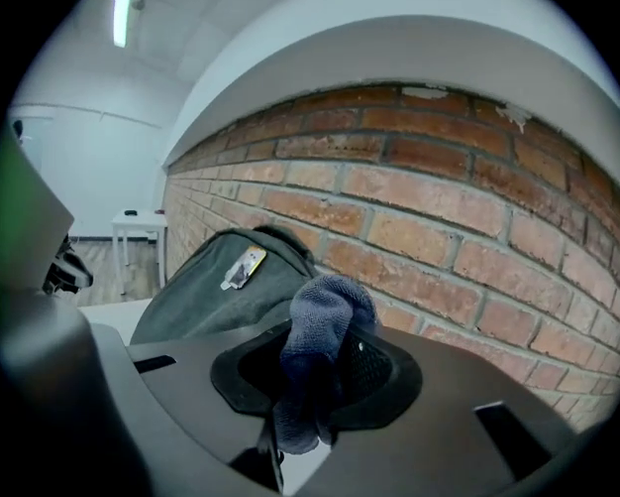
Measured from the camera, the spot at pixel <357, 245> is 8.1 inches away.
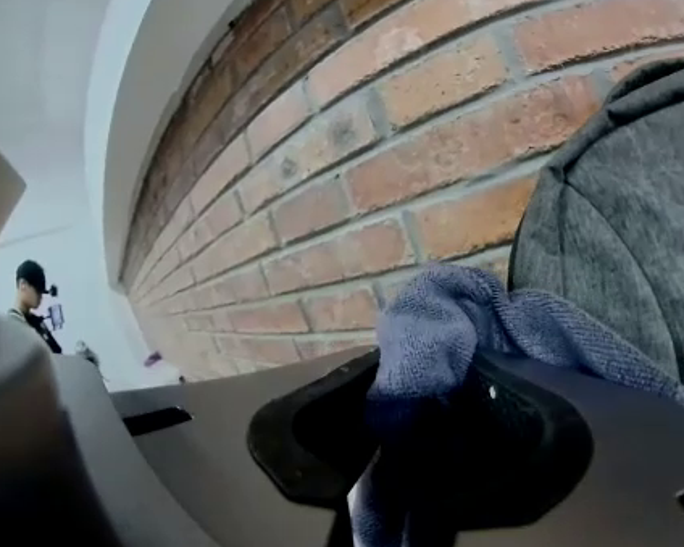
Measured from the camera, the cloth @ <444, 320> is 3.1 inches away.
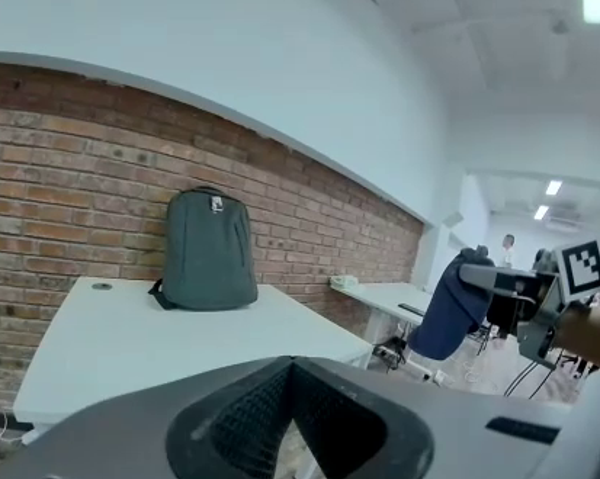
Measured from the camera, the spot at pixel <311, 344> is 21.4 inches away.
